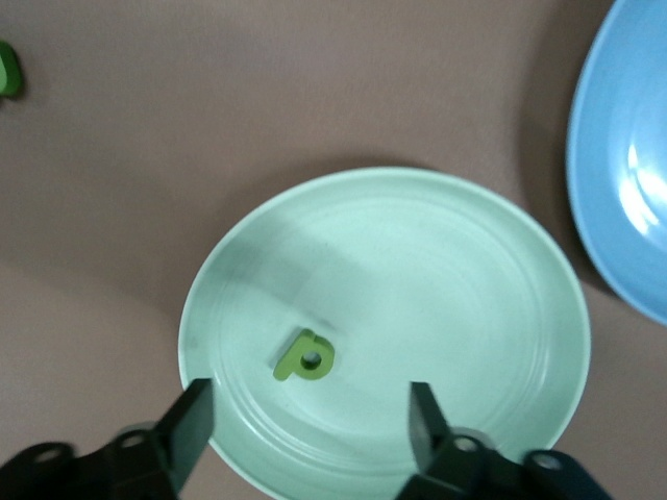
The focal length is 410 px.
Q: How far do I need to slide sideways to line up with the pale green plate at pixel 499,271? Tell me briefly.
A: Estimate: 0.089 metres to the right.
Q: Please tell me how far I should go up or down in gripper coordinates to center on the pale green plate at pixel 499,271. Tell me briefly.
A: Go 0.051 metres up.
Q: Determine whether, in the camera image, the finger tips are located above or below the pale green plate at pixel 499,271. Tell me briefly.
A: In the camera image, the finger tips are below the pale green plate at pixel 499,271.
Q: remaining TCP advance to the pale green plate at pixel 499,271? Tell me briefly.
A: I'd say 0.036 metres.
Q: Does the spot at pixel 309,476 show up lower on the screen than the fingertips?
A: Yes.
